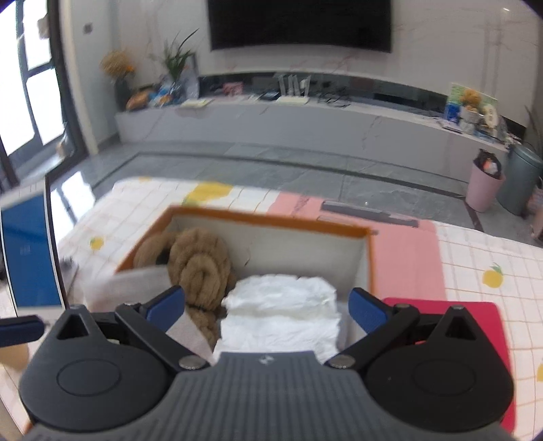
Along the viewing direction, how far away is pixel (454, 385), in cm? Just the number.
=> 3.9
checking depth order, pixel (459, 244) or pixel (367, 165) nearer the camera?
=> pixel (459, 244)
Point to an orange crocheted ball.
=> No orange crocheted ball in this image.
